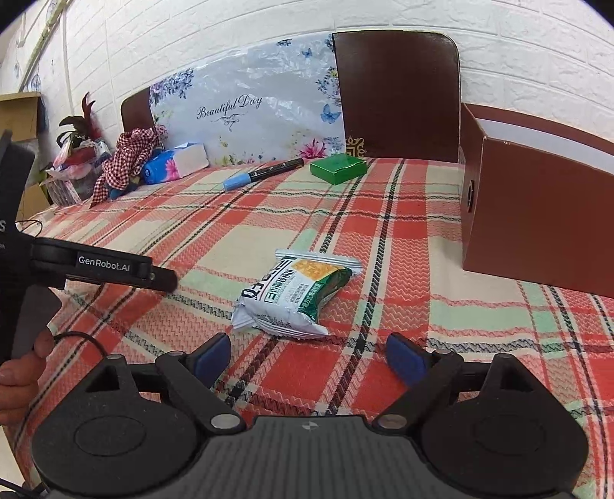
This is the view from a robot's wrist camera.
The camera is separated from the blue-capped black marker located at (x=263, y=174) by 16.4 inches.
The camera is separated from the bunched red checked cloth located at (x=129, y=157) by 19.6 inches.
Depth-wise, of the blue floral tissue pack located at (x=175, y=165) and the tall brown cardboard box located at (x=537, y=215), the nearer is the tall brown cardboard box.
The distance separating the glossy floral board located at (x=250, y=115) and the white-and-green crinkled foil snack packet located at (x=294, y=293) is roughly 18.9 inches.
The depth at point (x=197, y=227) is 12.4 inches.
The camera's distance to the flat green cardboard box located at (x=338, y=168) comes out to 14.3 inches.
